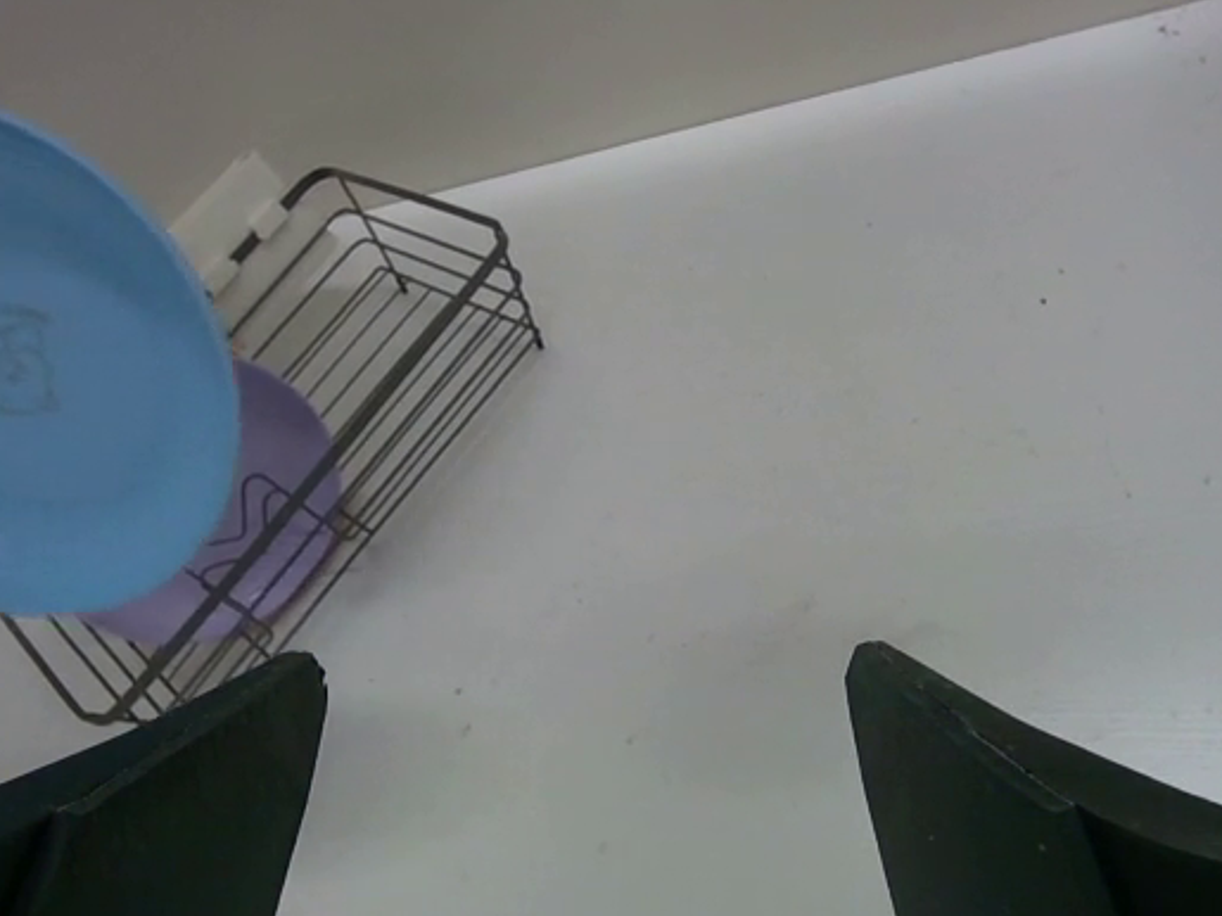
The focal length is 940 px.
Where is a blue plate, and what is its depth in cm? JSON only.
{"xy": [46, 392], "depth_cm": 37.9}
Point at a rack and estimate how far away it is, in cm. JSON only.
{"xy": [383, 304], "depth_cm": 78.6}
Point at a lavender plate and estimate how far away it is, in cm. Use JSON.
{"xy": [288, 440], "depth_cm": 62.0}
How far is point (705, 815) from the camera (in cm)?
49.0
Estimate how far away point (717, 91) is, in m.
0.728
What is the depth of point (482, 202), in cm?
81.8
